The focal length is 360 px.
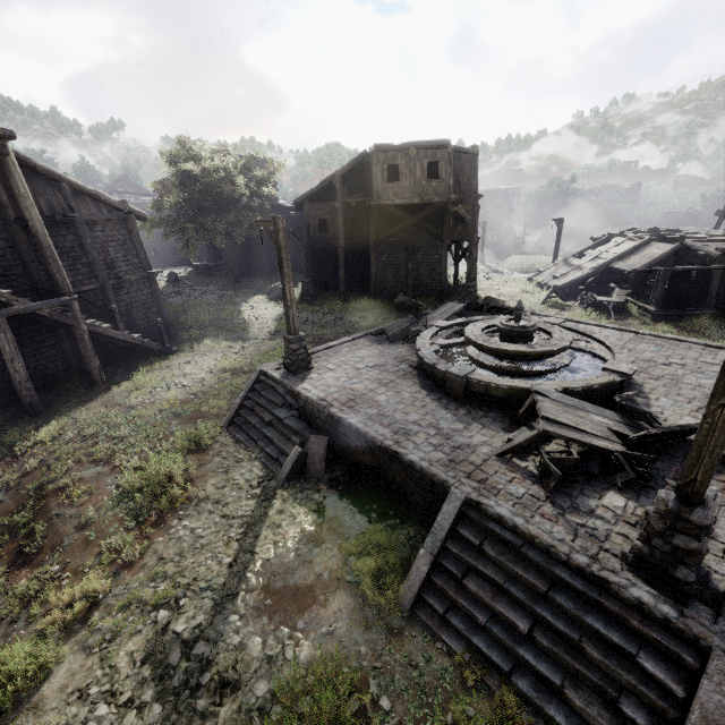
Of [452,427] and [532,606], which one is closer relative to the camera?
[532,606]

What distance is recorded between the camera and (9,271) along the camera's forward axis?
551 inches

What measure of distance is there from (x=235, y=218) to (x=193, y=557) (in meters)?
27.5

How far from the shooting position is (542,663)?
5.13 m

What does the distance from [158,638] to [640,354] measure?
48.9 ft

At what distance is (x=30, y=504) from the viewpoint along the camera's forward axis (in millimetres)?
9516

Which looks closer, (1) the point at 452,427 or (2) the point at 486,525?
(2) the point at 486,525

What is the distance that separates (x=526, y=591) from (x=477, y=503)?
1427 millimetres

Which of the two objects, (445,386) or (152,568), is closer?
(152,568)

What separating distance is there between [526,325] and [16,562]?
14.2m

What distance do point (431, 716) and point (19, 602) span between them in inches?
318

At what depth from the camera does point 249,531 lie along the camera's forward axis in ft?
26.5

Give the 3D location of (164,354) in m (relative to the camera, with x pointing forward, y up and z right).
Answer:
(18.08, 0.42, -9.86)

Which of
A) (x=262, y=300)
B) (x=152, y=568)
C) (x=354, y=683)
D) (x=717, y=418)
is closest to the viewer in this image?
(x=717, y=418)

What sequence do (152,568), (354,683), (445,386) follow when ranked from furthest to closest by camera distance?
(445,386), (152,568), (354,683)

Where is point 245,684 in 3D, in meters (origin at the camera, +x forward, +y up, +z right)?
(5.48, -4.87, -1.77)

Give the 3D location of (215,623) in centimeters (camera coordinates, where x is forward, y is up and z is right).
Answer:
(631, -454, -255)

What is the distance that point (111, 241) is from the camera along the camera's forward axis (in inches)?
679

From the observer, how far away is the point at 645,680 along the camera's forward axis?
454 cm

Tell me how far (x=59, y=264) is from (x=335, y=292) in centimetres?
1820

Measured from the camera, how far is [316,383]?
11250 millimetres

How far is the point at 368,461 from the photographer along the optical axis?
8.73 m

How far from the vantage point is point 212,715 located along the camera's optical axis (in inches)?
203
